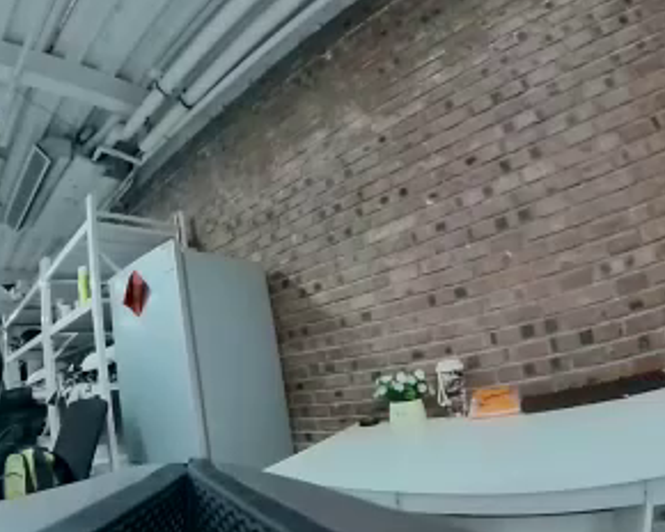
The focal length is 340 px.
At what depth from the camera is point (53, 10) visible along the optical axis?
114.8 centimetres

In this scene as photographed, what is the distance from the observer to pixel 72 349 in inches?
71.15

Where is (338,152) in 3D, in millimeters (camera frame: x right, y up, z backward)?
(39, 477, -1500)

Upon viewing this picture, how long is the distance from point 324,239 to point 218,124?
1.02 m

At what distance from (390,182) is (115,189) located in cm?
201.1

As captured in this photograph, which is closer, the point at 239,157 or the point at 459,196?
the point at 459,196

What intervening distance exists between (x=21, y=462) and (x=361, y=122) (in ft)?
6.25

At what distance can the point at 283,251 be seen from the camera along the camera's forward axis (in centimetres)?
160.2

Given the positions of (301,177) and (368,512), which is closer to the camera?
(368,512)

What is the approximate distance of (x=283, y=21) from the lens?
1.49 metres

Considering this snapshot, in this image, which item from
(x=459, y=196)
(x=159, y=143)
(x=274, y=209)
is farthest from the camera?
(x=159, y=143)

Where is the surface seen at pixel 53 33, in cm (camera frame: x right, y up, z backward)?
(-133.5, 132.0, -125.6)

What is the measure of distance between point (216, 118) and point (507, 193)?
1563mm

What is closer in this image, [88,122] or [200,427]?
[200,427]

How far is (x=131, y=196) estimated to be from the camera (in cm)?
235.5

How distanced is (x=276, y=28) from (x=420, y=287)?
1.32 m

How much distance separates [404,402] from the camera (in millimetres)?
1180

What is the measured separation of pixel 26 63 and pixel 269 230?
159.1 centimetres

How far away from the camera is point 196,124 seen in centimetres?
198.3

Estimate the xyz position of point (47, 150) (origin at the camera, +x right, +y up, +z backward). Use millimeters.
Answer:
(-1791, 833, -1702)

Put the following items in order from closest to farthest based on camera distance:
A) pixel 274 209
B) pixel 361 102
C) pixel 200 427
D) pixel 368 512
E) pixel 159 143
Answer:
pixel 368 512 → pixel 200 427 → pixel 361 102 → pixel 274 209 → pixel 159 143

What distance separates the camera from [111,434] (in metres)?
1.15

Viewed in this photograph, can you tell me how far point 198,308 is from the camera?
44.78 inches
